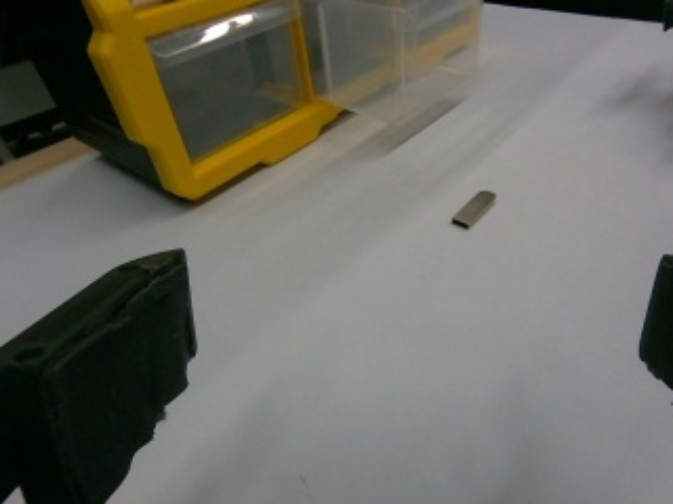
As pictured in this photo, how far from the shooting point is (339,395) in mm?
200

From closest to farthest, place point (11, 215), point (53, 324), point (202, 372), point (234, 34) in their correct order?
point (53, 324), point (202, 372), point (234, 34), point (11, 215)

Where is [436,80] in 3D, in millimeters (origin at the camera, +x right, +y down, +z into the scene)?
(76, -130, 341)

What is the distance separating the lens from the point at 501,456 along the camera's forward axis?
0.558 ft

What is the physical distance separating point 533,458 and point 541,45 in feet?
1.530

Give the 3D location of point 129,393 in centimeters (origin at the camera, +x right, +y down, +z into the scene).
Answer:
(-3.1, 2.2, 7.2)

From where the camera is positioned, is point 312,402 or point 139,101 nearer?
point 312,402

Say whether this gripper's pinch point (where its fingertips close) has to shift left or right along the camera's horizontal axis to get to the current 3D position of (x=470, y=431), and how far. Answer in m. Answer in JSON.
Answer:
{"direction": "right", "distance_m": 0.035}

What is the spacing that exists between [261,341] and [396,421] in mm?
78

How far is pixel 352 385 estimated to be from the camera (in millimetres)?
202

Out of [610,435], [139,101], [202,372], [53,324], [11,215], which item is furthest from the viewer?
[11,215]

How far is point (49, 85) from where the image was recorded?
348 mm

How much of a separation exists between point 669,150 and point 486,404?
0.255 m

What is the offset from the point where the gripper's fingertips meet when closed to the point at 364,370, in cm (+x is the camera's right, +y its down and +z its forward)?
(-0.6, 4.7, 9.5)

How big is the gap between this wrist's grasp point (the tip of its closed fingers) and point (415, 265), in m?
0.143

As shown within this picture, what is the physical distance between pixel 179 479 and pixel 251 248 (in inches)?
5.34

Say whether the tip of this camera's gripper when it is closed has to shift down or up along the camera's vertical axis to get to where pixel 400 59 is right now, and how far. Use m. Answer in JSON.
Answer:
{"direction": "up", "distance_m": 0.133}

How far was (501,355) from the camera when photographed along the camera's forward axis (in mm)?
203

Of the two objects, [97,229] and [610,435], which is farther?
[97,229]

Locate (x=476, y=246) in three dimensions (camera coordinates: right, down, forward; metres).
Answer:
(0.081, -0.003, 0.259)

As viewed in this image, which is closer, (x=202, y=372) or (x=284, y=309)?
(x=202, y=372)

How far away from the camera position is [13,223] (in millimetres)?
333

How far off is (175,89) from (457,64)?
0.690ft

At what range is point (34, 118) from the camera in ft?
4.772

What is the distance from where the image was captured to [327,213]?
0.300 meters

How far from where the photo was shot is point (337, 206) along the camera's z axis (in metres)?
0.304

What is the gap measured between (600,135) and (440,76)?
131mm
